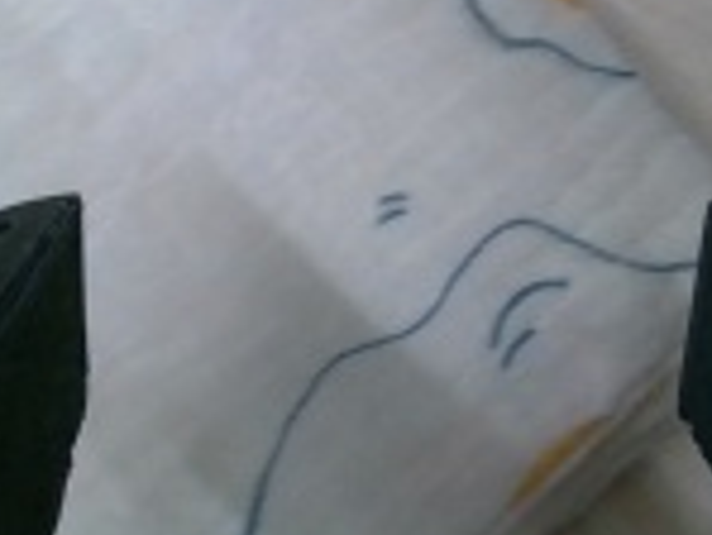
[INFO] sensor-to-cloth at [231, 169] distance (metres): 0.123
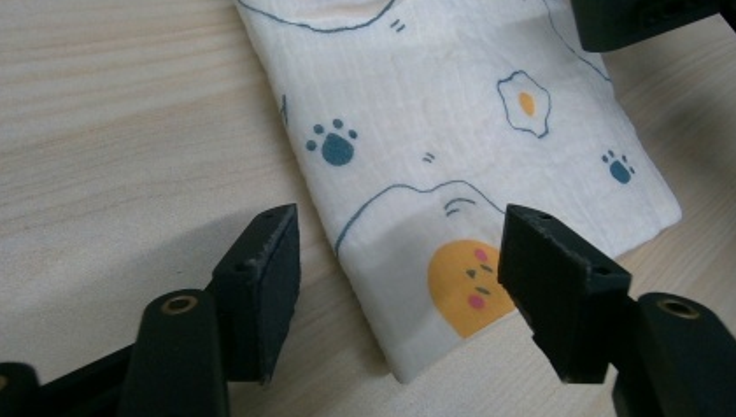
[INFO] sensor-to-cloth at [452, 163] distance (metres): 0.133
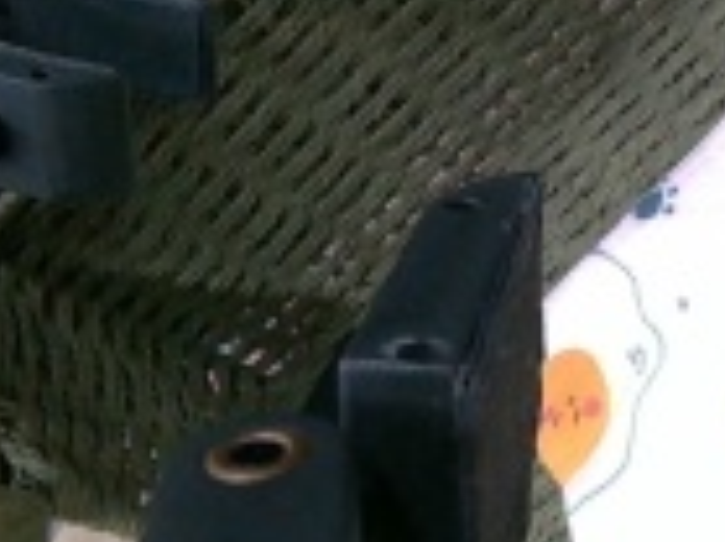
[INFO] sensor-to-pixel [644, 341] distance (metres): 0.299
